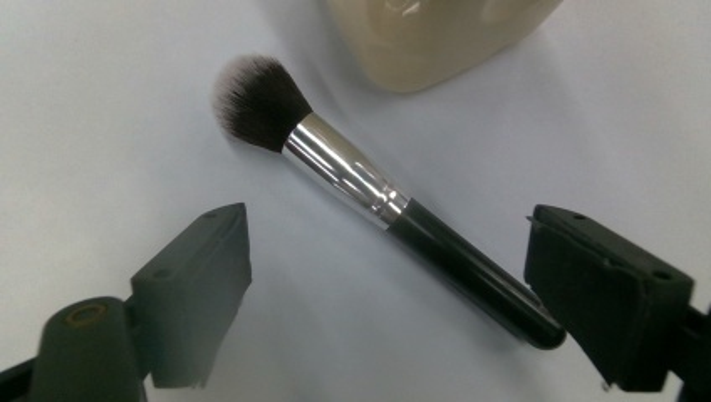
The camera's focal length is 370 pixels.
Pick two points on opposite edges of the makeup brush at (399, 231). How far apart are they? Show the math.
Actual size ≈ 16.0 cm
Opposite edges: (223, 70), (510, 332)
Size in pixels = √((510 - 223)² + (332 - 70)²) = 389 px
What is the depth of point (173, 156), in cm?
15.4
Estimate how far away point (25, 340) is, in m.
0.151
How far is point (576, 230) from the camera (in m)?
0.081
